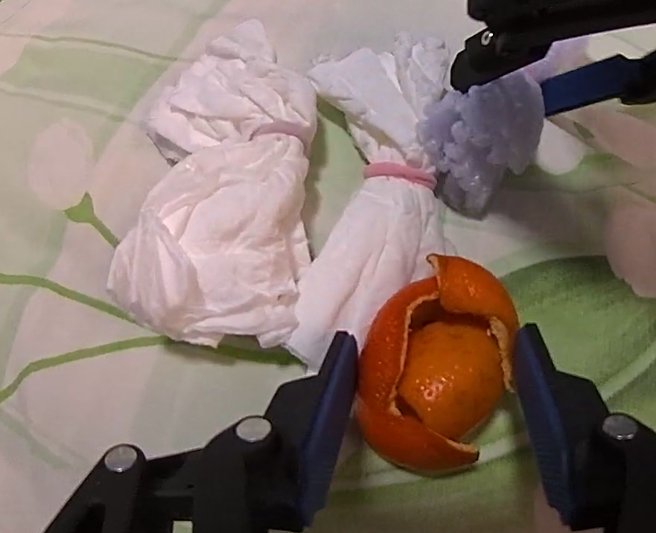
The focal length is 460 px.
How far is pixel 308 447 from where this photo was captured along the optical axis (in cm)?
8.4

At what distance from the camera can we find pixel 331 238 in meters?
0.15

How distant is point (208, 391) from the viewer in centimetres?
14.0

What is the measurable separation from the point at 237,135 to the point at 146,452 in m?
0.11

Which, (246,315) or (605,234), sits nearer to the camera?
(246,315)

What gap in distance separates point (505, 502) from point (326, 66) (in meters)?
0.18

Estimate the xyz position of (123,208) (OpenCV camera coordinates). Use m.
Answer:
(-0.082, -0.021, 0.169)

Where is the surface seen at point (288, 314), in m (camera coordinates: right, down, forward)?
(-0.012, 0.014, 0.137)

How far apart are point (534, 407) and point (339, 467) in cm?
6.4

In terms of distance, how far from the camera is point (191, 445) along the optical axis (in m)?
0.13

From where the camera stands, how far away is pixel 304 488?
0.250ft

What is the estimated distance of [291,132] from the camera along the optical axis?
6.29 inches

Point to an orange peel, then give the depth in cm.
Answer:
[435,378], 11.6 cm

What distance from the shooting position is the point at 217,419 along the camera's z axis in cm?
13.6

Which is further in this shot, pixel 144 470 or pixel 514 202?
pixel 514 202

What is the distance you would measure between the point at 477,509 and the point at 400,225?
9.7 cm

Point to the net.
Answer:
(487, 140)

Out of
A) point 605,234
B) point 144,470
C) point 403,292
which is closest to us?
point 144,470

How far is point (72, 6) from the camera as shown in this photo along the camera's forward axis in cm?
23.5
